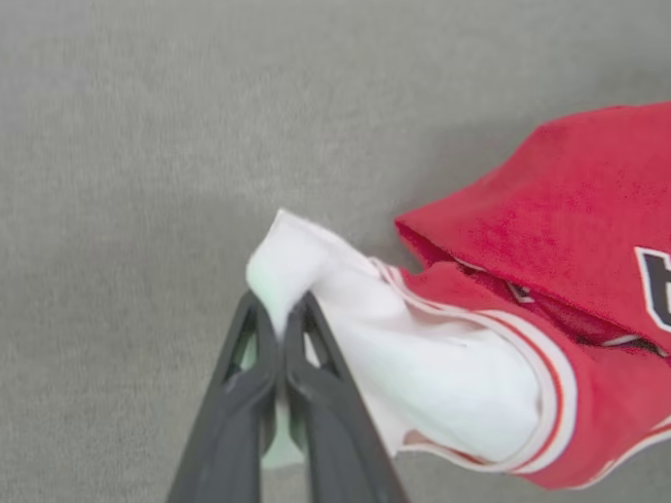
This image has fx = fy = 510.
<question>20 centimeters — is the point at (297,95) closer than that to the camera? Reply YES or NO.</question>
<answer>NO</answer>
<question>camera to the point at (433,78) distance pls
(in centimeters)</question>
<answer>35.4 centimeters</answer>
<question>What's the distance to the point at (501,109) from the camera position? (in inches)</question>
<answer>13.8 inches</answer>
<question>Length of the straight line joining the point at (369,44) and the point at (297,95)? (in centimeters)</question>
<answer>6.9 centimeters</answer>
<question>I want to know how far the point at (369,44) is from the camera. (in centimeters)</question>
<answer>35.9 centimeters</answer>
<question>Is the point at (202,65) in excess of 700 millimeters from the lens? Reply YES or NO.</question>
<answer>NO</answer>
